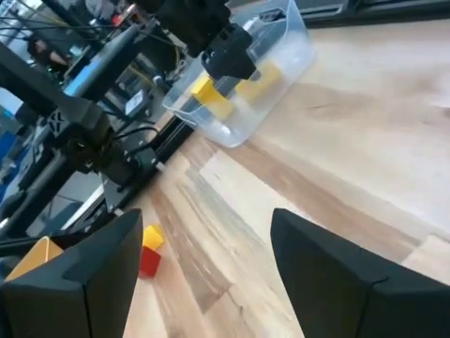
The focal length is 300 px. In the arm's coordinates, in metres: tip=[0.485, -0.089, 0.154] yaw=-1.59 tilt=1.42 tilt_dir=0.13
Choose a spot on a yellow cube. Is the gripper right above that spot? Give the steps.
Yellow cube: pixel (152, 235)
Going straight down, the gripper lands: below the image
Offset right in the image ≈ -0.185 m
Offset up in the image ≈ 0.212 m
Image right, in the arm's axes = (cos(yaw), sin(yaw)) = (cos(-1.59), sin(-1.59)) = (-0.019, -1.000)
Image up, in the arm's axes = (-sin(yaw), cos(yaw)) = (1.000, -0.019)
Move = offset right × image right + offset up × image up = -0.185 × (-0.019, -1.000) + 0.212 × (1.000, -0.019) = (0.216, 0.181) m
Goal = tip + move = (0.485, -0.089) + (0.216, 0.181) = (0.701, 0.092) m
Length of the move = √(0.216² + 0.181²) = 0.282 m
Lined up (within 0.02 m)? 0.282 ≥ 0.02, so no
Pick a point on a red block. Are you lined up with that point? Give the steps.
Red block: pixel (150, 256)
Going straight down, the gripper lands: below the image
Offset right in the image ≈ -0.185 m
Offset up in the image ≈ 0.176 m
Image right, in the arm's axes = (cos(yaw), sin(yaw)) = (cos(-1.59), sin(-1.59)) = (-0.019, -1.000)
Image up, in the arm's axes = (-sin(yaw), cos(yaw)) = (1.000, -0.019)
Move = offset right × image right + offset up × image up = -0.185 × (-0.019, -1.000) + 0.176 × (1.000, -0.019) = (0.180, 0.182) m
Goal = tip + move = (0.485, -0.089) + (0.180, 0.182) = (0.665, 0.093) m
Length of the move = √(0.180² + 0.182²) = 0.256 m
Lined up (within 0.02 m)? 0.256 ≥ 0.02, so no
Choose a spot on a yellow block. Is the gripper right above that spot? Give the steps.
Yellow block: pixel (249, 88)
Going straight down, the gripper lands: below the image
Offset right in the image ≈ 0.023 m
Offset up in the image ≈ 0.307 m
Image right, in the arm's axes = (cos(yaw), sin(yaw)) = (cos(-1.59), sin(-1.59)) = (-0.019, -1.000)
Image up, in the arm's axes = (-sin(yaw), cos(yaw)) = (1.000, -0.019)
Move = offset right × image right + offset up × image up = 0.023 × (-0.019, -1.000) + 0.307 × (1.000, -0.019) = (0.307, -0.029) m
Goal = tip + move = (0.485, -0.089) + (0.307, -0.029) = (0.792, -0.118) m
Length of the move = √(0.307² + (-0.029)²) = 0.308 m
Lined up (within 0.02 m)? 0.308 ≥ 0.02, so no
